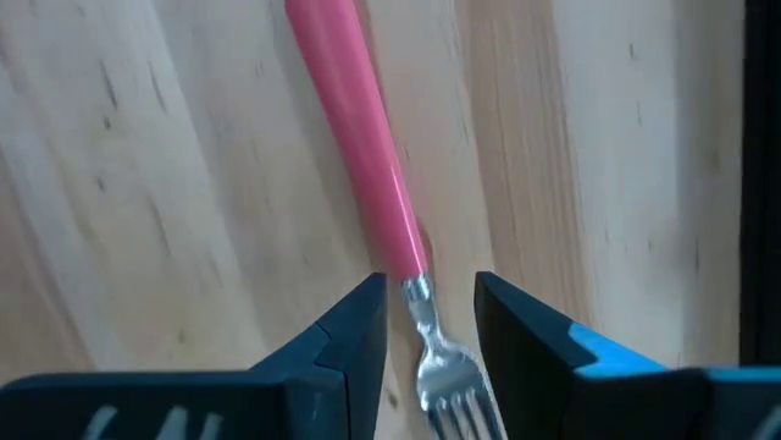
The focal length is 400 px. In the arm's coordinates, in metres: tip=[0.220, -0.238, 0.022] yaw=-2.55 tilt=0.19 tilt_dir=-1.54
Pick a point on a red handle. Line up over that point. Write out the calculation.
Red handle: at (365, 154)
Spot straight below the gripper: (419, 259)
Offset right in the picture ≈ -0.018 m
Offset up in the picture ≈ 0.035 m
Picture right, in the arm's axes = (cos(yaw), sin(yaw)) = (cos(-2.55), sin(-2.55)) = (-0.830, -0.558)
Picture up, in the arm's axes = (-sin(yaw), cos(yaw)) = (0.558, -0.830)
Move = offset right × picture right + offset up × picture up = -0.018 × (-0.830, -0.558) + 0.035 × (0.558, -0.830) = (0.034, -0.019) m
Goal = tip + move = (0.220, -0.238) + (0.034, -0.019) = (0.254, -0.257) m
Length of the move = √(0.034² + (-0.019)²) = 0.039 m
Lined up before the move (within 0.02 m)? 0.039 ≥ 0.02, so no
